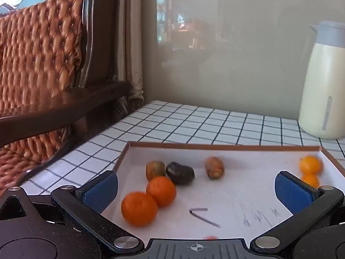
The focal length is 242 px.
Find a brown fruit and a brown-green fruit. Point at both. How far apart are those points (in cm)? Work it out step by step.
Brown fruit: pixel (214, 167), depth: about 36.1 cm
Brown-green fruit: pixel (154, 170), depth: about 34.1 cm
Difference across the image: about 8.8 cm
Depth difference = 36.1 - 34.1 = 2.0 cm
Total distance = sqrt(difference across the image^2 + depth difference^2) = sqrt(8.8^2 + 2.0^2) = 9.0 cm
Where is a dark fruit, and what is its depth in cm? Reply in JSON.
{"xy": [180, 174], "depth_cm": 33.8}
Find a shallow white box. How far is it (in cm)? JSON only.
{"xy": [223, 148], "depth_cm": 38.2}
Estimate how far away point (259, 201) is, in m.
0.317
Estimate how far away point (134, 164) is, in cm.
38.3
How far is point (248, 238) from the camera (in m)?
0.253
